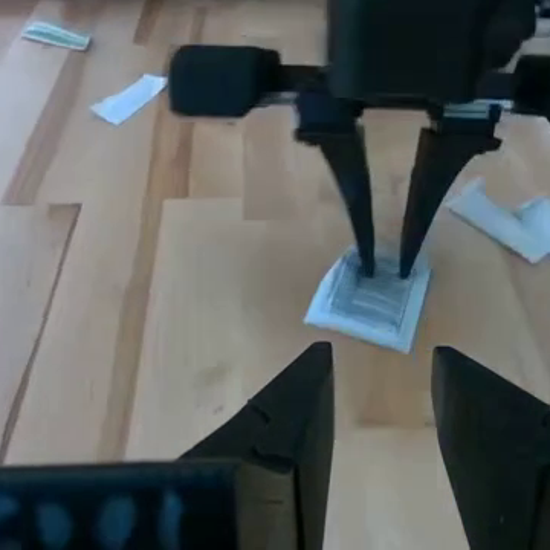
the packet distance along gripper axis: 12.4 centimetres
